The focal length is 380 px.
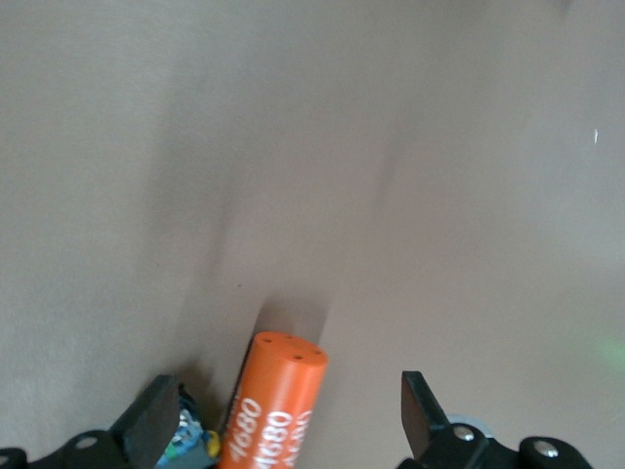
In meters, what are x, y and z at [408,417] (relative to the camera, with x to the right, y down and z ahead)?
(0.034, 0.065, 0.137)

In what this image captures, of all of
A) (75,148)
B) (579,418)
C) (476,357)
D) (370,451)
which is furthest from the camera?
(579,418)

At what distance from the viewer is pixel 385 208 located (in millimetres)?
254

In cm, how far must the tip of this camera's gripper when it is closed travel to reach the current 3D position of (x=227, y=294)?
7.9

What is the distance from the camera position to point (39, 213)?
182 millimetres

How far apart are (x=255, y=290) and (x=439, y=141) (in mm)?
161

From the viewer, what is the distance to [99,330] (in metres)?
0.200

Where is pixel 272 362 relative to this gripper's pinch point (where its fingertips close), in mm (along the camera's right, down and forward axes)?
(-13, 4, 40)

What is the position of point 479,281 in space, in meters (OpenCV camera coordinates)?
(0.128, 0.034, 0.296)

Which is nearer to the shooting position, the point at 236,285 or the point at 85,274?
the point at 85,274

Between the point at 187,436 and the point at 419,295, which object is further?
the point at 419,295

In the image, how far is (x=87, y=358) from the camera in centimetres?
20.1

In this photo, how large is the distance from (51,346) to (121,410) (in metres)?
0.053

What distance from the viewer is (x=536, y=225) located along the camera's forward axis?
12.24 inches

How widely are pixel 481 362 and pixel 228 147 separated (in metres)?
0.261

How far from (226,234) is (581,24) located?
12.52 inches

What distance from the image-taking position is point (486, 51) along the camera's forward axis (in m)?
0.266

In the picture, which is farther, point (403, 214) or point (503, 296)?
point (503, 296)

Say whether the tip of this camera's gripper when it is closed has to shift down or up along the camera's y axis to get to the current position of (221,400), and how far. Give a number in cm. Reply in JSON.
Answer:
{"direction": "down", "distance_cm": 3.8}

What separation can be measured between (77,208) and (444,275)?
0.785 ft

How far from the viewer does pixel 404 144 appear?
0.252 metres

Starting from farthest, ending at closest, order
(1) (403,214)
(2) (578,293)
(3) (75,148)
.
(2) (578,293) > (1) (403,214) > (3) (75,148)

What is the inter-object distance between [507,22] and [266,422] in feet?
1.016

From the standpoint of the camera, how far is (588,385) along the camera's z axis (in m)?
0.372

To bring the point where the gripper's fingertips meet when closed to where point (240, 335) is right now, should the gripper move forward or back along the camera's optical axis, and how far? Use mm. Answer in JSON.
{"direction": "forward", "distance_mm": 67}

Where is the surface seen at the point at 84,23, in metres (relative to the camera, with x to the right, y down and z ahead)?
(-0.109, -0.102, 0.178)

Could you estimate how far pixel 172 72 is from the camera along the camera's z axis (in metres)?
0.195
